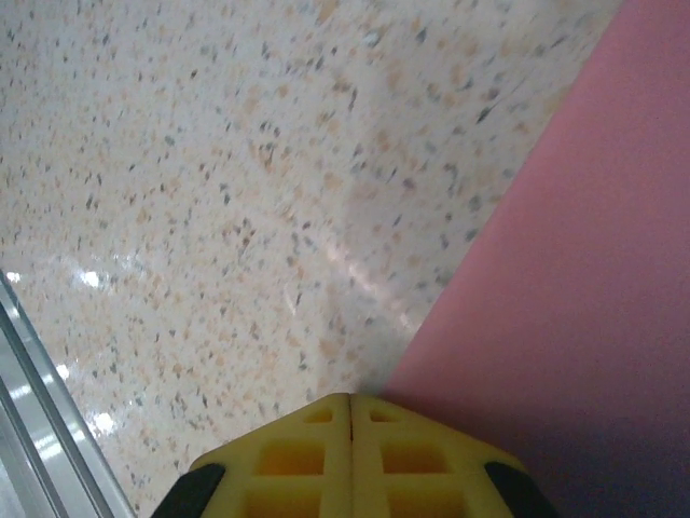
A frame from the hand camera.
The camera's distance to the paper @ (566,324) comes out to 0.070 meters.
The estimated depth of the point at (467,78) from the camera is 0.078 meters.
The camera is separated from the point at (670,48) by 0.063 meters.
